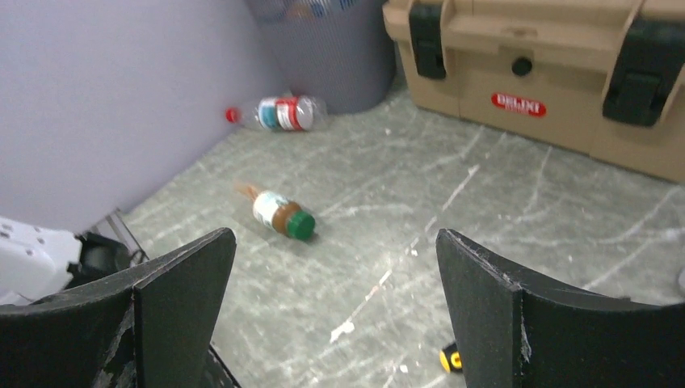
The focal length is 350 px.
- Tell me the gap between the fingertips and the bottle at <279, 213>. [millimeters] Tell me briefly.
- From the fingertips, the distance to the bottle at <279, 213> comes to 362 mm.
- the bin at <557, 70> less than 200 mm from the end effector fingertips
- Nope
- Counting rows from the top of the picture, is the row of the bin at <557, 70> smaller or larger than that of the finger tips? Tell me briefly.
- The row number is smaller for the bin at <557, 70>.
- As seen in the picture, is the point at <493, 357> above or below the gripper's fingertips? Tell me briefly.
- The point at <493, 357> appears below the gripper's fingertips in the picture.
